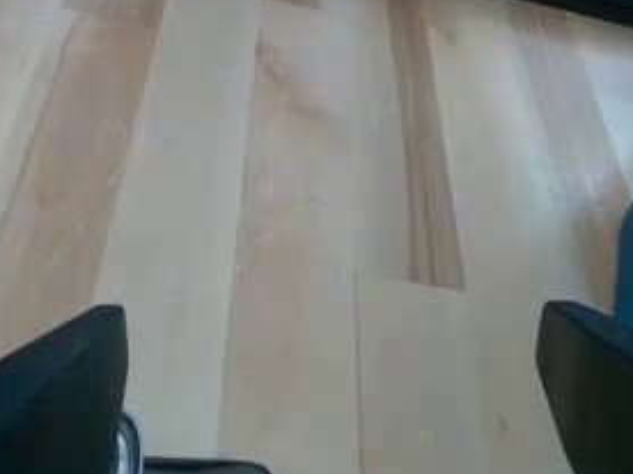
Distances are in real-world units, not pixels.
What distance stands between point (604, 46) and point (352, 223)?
0.225 m

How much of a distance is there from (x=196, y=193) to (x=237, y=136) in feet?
0.121

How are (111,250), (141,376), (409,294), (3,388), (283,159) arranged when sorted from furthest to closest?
(283,159) > (409,294) > (111,250) > (141,376) > (3,388)

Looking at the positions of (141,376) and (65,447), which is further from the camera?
(141,376)

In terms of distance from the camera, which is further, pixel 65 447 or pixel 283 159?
pixel 283 159

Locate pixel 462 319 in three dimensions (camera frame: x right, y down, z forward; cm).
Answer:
(5.2, 3.0, 27.2)

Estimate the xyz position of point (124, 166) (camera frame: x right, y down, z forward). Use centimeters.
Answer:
(-7.1, -2.6, 27.1)

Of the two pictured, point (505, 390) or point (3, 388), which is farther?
point (505, 390)

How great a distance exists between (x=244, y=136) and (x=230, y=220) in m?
0.045

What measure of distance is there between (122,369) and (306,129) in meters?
0.219

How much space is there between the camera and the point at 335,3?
1.227ft

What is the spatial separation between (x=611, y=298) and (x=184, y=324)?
17.1 cm

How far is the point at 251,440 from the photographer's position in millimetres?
221

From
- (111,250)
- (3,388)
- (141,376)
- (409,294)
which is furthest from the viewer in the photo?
(409,294)

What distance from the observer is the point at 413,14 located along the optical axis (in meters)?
0.387

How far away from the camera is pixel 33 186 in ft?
0.831

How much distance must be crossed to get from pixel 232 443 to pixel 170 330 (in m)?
0.041

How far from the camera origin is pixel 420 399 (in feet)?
0.809

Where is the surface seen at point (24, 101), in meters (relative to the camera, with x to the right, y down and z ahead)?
(-0.112, -0.052, 0.276)

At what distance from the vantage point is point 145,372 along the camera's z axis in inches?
8.82

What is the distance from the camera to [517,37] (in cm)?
40.1

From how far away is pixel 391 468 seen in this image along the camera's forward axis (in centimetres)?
22.9

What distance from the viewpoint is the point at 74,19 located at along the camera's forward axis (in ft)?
1.024
